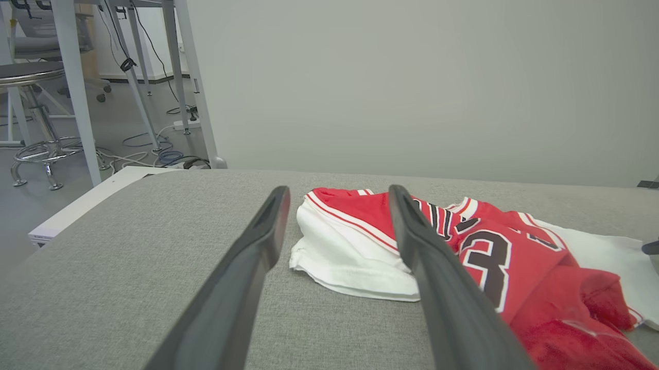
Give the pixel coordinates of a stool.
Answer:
(36, 78)

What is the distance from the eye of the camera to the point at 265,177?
1.354 ft

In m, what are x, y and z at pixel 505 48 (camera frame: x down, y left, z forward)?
(-0.260, -0.357, 0.494)

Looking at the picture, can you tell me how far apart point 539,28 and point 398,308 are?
591 mm

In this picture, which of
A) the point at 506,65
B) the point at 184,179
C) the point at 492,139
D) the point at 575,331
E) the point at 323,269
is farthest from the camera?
the point at 492,139

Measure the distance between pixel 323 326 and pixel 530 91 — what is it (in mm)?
630

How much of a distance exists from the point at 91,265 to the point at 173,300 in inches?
4.64

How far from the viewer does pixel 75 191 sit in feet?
3.150

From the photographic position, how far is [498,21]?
0.471 m

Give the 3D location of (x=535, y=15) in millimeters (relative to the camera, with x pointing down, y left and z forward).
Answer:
(-308, -394, 458)

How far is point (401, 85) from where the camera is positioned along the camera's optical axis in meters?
0.556

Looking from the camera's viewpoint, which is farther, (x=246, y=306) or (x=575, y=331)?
(x=575, y=331)

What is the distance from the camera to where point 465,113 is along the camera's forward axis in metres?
0.572

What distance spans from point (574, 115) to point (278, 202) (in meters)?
0.743

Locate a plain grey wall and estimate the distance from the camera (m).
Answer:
[412, 78], 0.546 m

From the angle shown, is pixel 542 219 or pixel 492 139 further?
pixel 492 139

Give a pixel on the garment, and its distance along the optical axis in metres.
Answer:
(495, 247), 0.188 metres

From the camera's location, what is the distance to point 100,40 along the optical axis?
7.513 ft

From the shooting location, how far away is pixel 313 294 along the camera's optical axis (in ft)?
0.734

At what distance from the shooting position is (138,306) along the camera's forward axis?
8.27 inches
